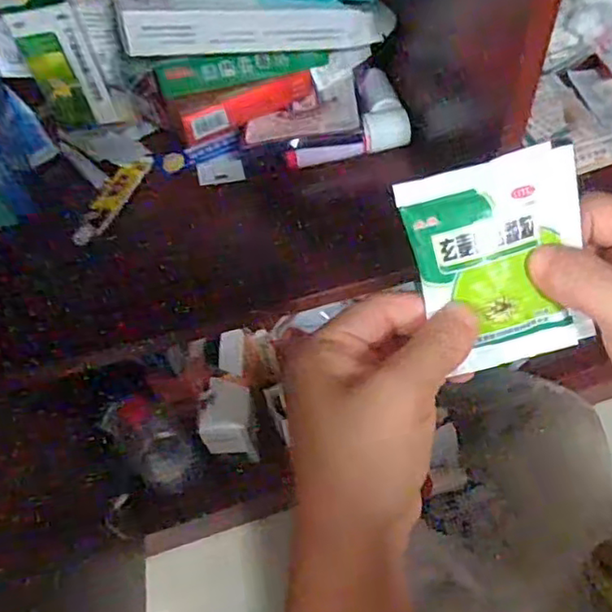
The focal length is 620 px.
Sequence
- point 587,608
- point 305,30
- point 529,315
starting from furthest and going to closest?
point 587,608, point 305,30, point 529,315

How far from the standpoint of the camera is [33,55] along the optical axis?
0.582 meters

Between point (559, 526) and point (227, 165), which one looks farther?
point (559, 526)

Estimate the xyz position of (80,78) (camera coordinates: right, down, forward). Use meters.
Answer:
(-0.187, -0.192, 0.599)

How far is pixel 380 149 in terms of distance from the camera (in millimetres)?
580

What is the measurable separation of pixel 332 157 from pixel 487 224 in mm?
361

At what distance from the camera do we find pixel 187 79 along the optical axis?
1.859 feet

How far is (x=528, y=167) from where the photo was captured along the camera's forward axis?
231 mm

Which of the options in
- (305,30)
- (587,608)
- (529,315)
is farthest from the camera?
(587,608)

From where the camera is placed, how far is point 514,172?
0.763ft

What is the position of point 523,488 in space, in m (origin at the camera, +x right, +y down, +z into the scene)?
(0.295, 0.246, 0.774)

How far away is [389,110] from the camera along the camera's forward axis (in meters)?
0.590

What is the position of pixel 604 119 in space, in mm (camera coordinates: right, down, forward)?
(297, -181, 598)

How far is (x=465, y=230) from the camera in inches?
9.33

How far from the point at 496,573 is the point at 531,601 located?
0.182ft

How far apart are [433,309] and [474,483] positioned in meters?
0.617

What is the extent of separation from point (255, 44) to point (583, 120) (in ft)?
1.046

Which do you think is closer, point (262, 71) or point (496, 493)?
point (262, 71)

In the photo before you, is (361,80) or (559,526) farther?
(559,526)

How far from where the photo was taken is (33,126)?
0.631 metres

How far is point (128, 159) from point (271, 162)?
12.5 centimetres

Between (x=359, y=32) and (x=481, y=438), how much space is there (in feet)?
1.667

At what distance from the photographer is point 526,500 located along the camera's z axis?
2.528 ft
